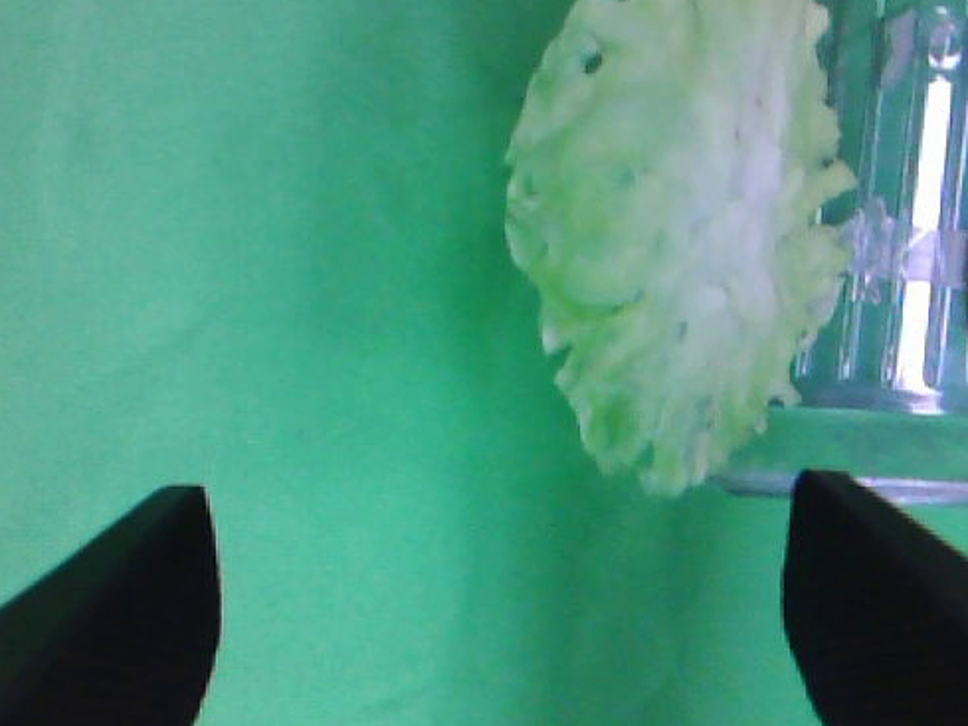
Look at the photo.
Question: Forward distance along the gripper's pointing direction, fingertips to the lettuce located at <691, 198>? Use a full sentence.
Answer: Only counting the approach direction, the lettuce located at <691, 198> is forward of the fingertip plane by 75 millimeters.

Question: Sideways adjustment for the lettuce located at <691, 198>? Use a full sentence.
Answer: The left-right offset of the lettuce located at <691, 198> with respect to the end effector is 38 millimeters right.

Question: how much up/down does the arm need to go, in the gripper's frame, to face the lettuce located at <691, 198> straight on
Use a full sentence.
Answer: Relative to where the jaws point in the wrist view, the lettuce located at <691, 198> is 24 millimeters up.

